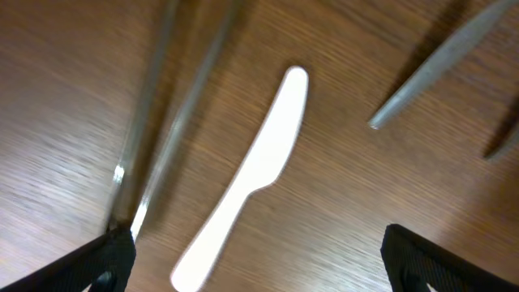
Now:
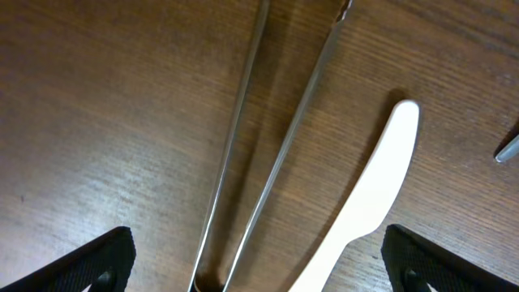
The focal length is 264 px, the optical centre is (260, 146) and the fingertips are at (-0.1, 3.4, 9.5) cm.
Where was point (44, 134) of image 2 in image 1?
out of view
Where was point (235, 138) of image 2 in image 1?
[151, 90]
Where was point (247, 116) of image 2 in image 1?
[164, 71]
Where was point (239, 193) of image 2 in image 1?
[154, 143]
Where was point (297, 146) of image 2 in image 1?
[207, 102]
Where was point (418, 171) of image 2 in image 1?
[309, 132]
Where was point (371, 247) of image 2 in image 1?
[270, 199]
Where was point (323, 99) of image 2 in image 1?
[231, 61]
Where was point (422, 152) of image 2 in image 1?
[312, 115]
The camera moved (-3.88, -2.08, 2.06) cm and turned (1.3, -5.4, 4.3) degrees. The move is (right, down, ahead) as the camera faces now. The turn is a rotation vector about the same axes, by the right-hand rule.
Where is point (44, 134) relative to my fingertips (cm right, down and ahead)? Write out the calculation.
Match in image 1: out of view, so can't triangulate
Depth ≈ 16.1 cm
Right of the camera ≈ -13.4 cm
Down from the camera ≈ -0.8 cm
Offset = (right, down, depth) - fingertips = (-13.4, -0.8, 16.1) - (-0.1, 3.4, 9.5) = (-13.3, -4.2, 6.6) cm
Would closing now pinch that exact spot? no
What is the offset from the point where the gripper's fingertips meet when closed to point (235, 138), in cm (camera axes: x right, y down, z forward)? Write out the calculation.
Match in image 1: (151, 90)
Lens distortion: small
With the camera's turn undone = (151, 90) rotated by (-1.3, 5.4, -4.3) degrees = (176, 105)
Shift in x = 176 - 235 = -59 px
Pixels from centre = 176 - 260 = -84 px
Depth = (focal length · move right - pixels from centre · move ahead) / shift = (264 · (-3.88) - (-84) · 2.06) / (-59) = (-1024.32 - (-173.04)) / (-59) = -851.28 / (-59) = 14.4 cm
Right of the camera = (x - centre x) · depth / focal length = (235 - 260) · 14.4 / 264 = -1.4 cm
Down from the camera = (y - centre y) · depth / focal length = (138 - 146) · 14.4 / 264 = -0.4 cm
Offset = (right, down, depth) - fingertips = (-1.4, -0.4, 14.4) - (-0.1, 3.4, 9.5) = (-1.3, -3.8, 4.9) cm
Would closing now pinch that exact spot? no
